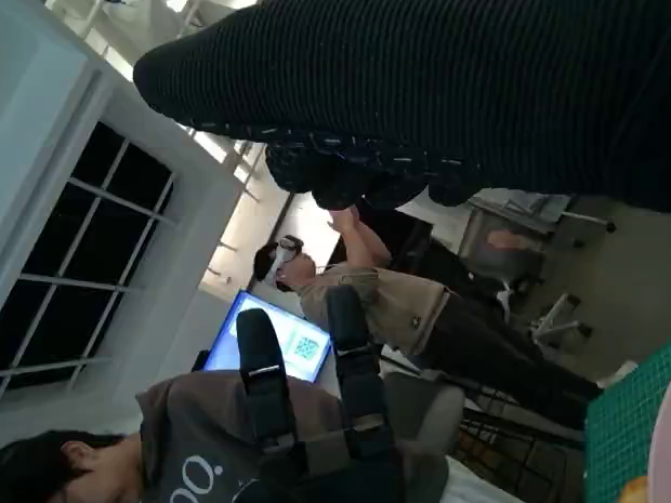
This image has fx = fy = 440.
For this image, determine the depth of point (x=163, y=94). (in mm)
Roughly 90 mm from the viewpoint.
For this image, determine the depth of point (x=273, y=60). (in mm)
Roughly 80 mm from the viewpoint.
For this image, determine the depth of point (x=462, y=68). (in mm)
Roughly 69 mm from the viewpoint.
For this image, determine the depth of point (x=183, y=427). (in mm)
Roughly 720 mm from the viewpoint.
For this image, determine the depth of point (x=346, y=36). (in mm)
Roughly 74 mm from the viewpoint.
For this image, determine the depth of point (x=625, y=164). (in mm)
Roughly 60 mm from the viewpoint.
